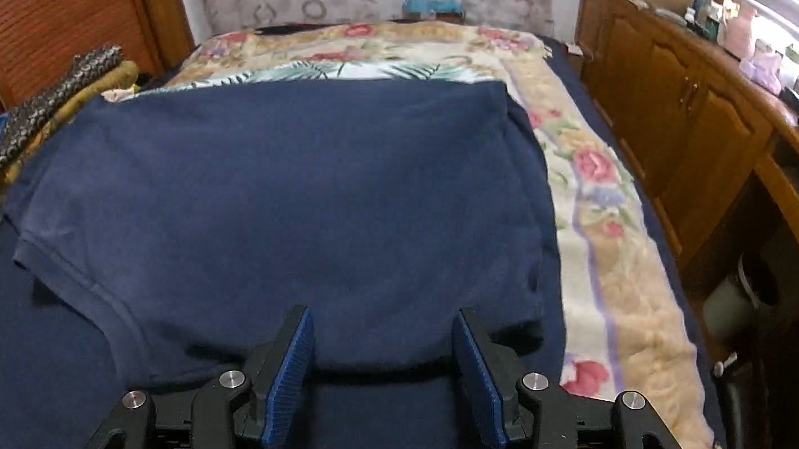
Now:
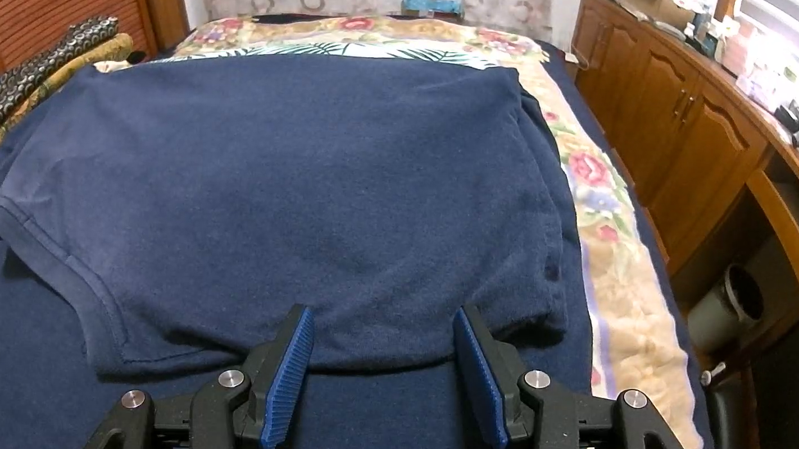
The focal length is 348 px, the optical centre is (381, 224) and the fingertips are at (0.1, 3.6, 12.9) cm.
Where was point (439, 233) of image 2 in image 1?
[425, 251]
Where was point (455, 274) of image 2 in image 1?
[442, 287]
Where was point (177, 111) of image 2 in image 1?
[184, 143]
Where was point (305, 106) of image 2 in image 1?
[302, 133]
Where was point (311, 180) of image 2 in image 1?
[309, 205]
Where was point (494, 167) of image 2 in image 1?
[477, 184]
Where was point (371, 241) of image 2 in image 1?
[364, 260]
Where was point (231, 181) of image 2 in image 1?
[237, 209]
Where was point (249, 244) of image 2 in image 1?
[255, 267]
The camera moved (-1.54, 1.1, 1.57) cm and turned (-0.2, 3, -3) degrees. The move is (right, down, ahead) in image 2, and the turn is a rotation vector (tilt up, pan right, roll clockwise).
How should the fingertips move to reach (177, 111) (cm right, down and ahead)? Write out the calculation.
In image 1: (184, 143)
Lens distortion: too large to triangulate
Depth by eye ≈ 21.6 cm
Right of the camera ≈ -15.2 cm
Down from the camera ≈ -8.4 cm
Offset = (right, down, depth) - fingertips = (-15.2, -8.4, 21.6) - (0.1, 3.6, 12.9) = (-15.3, -12.0, 8.7) cm
If I closed now, would that point be between the fingertips? no
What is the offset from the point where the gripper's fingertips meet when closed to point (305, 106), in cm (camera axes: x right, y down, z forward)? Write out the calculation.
In image 1: (302, 133)
Lens distortion: too large to triangulate
Depth by eye ≈ 20.3 cm
Right of the camera ≈ -4.7 cm
Down from the camera ≈ -7.4 cm
Offset = (right, down, depth) - fingertips = (-4.7, -7.4, 20.3) - (0.1, 3.6, 12.9) = (-4.8, -11.0, 7.4) cm
If I closed now, would that point be between the fingertips? no
